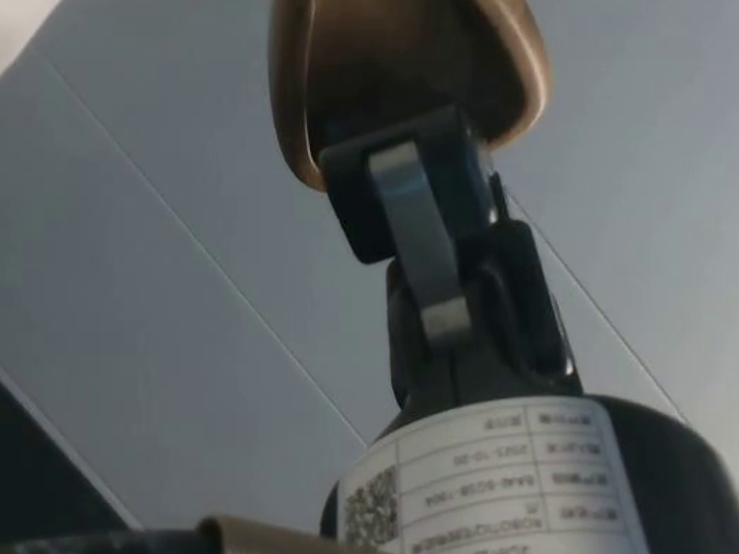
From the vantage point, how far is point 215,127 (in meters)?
1.29

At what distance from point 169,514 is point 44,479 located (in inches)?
8.48

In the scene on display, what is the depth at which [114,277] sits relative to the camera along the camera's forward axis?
137.8cm

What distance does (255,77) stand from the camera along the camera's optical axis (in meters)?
1.26

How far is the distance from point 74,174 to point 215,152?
229 millimetres

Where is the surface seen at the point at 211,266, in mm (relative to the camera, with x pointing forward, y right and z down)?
(1357, -250, -17)

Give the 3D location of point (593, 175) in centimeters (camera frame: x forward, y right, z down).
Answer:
(125.6, 32.1, -14.6)

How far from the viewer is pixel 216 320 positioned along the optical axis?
1.38m

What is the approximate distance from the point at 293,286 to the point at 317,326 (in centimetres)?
7.5

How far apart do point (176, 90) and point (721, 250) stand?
82.9cm

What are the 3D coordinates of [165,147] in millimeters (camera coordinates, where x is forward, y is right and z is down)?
(1311, -311, -198)

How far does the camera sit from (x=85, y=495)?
1468 millimetres

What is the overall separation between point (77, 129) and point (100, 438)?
0.51m

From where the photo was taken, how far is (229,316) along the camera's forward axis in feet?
4.52

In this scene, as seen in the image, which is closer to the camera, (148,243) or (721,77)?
(721,77)

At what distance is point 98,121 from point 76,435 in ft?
1.74

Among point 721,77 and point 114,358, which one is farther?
point 114,358

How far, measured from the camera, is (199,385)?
1416 mm

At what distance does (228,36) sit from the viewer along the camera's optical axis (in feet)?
4.10

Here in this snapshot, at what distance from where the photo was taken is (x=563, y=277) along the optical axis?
1.30 metres
